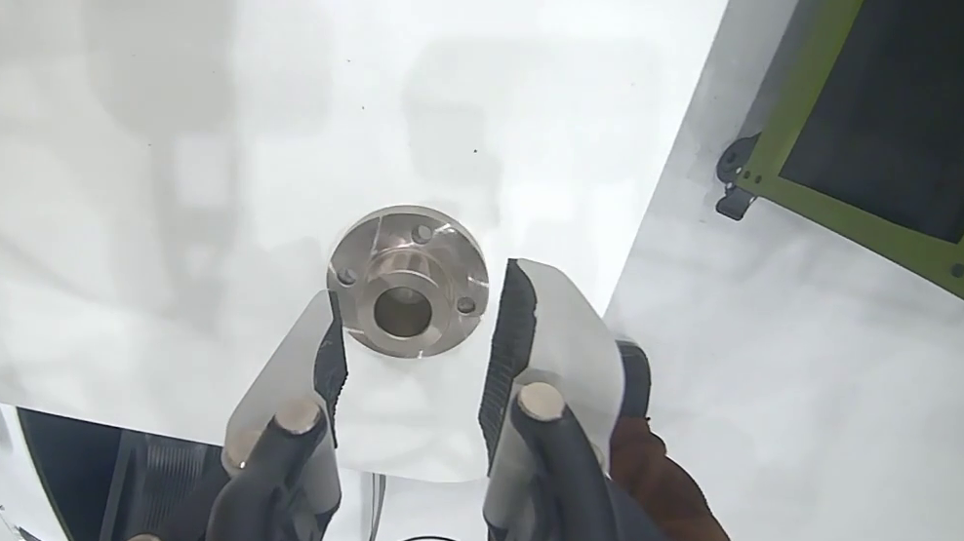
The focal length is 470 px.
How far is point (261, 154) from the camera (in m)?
0.148
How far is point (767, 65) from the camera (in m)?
0.645
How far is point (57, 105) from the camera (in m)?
0.144
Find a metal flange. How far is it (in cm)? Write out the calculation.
Location: (409, 284)
Edge pixels: (379, 209), (440, 354)
Apparent size = √((440 - 379)² + (354 - 209)²) = 157 px
Actual size ≈ 5.3 cm
Depth = focal length · actual size / apparent size = 470 · 5.3 / 157 = 15.9 cm
